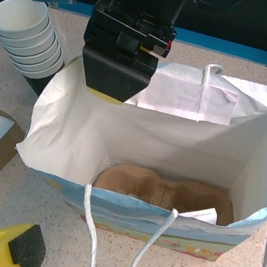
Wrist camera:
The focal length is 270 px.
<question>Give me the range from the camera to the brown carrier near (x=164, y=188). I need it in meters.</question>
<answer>0.436 meters</answer>
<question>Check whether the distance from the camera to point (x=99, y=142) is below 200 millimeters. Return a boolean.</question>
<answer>false</answer>
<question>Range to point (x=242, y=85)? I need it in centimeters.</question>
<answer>23.9 centimeters</answer>
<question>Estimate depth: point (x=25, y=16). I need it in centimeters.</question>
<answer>44.9 centimeters</answer>
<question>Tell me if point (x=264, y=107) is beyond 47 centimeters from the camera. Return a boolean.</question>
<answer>false</answer>
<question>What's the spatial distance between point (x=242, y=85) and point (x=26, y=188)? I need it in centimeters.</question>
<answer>39.9 centimeters</answer>
